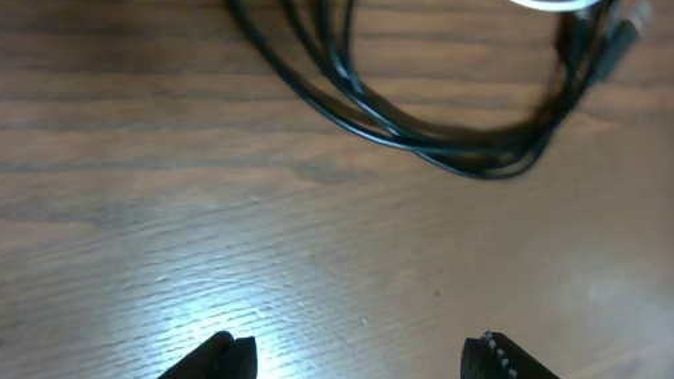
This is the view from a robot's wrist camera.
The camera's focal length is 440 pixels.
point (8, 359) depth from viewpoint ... 16.4 cm
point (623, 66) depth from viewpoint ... 25.2 cm
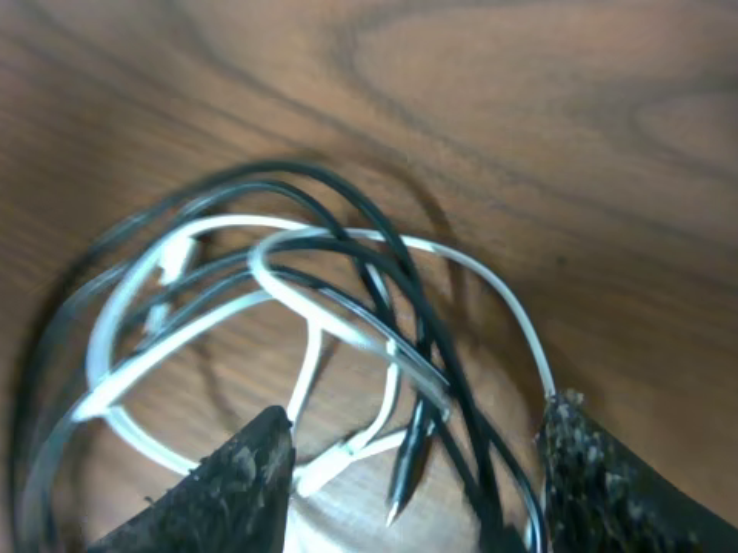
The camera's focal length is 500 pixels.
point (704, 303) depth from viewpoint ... 15.1 cm
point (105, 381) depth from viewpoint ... 19.8 cm
